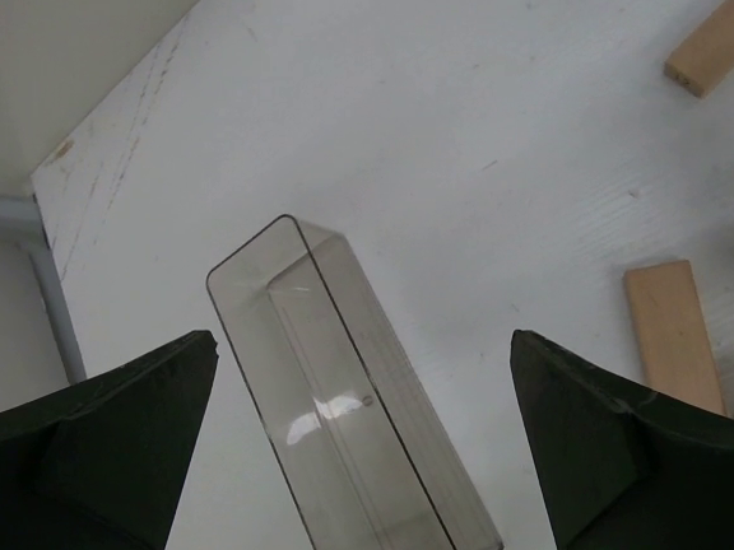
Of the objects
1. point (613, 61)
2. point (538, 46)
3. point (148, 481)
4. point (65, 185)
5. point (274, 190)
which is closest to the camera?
point (148, 481)

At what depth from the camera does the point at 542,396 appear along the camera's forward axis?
122mm

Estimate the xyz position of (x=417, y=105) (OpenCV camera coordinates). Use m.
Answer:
(0.033, -0.112, 0.330)

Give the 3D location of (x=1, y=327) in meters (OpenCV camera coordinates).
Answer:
(-0.376, 0.055, 0.515)

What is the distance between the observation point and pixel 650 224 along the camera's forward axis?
26.0cm

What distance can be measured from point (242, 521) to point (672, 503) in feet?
1.179

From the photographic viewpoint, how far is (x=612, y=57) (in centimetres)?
27.7

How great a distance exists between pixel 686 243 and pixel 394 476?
8.46 inches

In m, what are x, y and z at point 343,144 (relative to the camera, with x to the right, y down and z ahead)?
(-0.016, -0.092, 0.353)

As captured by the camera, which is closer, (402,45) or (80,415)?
(80,415)

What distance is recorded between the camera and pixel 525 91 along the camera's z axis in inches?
11.72

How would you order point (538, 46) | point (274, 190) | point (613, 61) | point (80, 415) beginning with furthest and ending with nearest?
1. point (274, 190)
2. point (538, 46)
3. point (613, 61)
4. point (80, 415)

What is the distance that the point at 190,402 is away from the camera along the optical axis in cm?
13.3

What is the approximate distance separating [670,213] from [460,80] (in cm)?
14.8

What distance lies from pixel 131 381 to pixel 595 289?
241 millimetres

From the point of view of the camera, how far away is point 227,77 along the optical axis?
41.1cm

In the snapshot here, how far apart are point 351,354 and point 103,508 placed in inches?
9.68

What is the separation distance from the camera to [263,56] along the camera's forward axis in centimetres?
39.5

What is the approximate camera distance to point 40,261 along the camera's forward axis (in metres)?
0.587

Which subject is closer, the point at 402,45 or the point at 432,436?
the point at 432,436

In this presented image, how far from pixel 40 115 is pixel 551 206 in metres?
0.465

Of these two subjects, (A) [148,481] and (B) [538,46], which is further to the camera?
(B) [538,46]

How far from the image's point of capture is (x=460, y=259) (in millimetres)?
306
